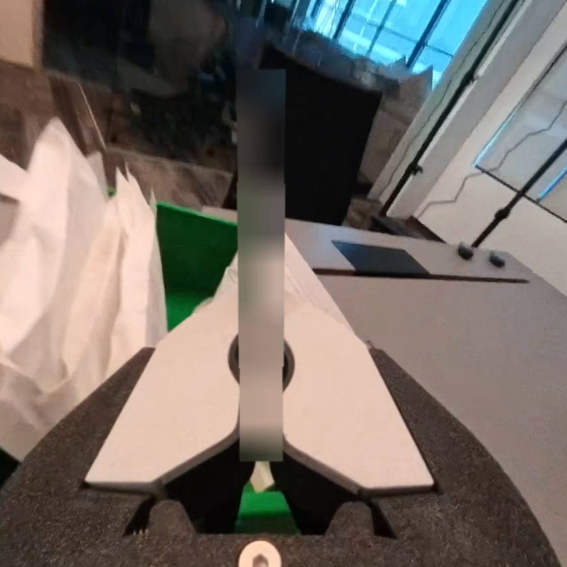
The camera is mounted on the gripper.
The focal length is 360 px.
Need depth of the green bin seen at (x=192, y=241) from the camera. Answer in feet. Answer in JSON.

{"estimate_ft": 1.3}

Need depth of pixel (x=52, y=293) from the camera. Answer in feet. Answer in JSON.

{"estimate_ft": 0.5}

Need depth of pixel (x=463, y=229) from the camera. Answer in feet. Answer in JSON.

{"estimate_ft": 12.4}

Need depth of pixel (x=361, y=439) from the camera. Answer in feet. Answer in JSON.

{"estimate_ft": 0.2}

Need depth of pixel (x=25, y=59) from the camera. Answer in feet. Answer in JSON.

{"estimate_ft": 9.7}

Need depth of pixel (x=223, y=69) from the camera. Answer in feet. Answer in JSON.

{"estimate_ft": 9.9}

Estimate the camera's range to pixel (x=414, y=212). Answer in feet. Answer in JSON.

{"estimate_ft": 13.7}

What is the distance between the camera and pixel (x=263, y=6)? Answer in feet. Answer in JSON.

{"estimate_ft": 11.7}

